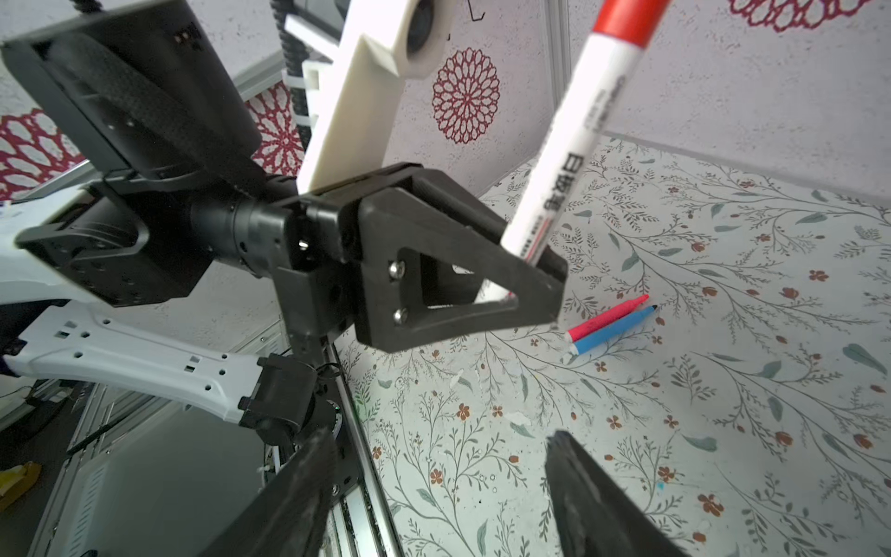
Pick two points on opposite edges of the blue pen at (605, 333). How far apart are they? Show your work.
Real span: about 12.3 cm
Opposite edges: (572, 351), (657, 307)
Span in the image = sqrt((657 - 572)^2 + (351 - 307)^2) = 96 px
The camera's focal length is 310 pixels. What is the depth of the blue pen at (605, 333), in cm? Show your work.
Depth = focal length * real span / span in the image = 310 * 12.3 / 96 = 39.7 cm
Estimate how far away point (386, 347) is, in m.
0.141
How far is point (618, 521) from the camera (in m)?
0.061
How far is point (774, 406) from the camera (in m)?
0.310
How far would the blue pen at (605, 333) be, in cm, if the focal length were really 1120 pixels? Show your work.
Depth = focal length * real span / span in the image = 1120 * 12.3 / 96 = 143.5 cm
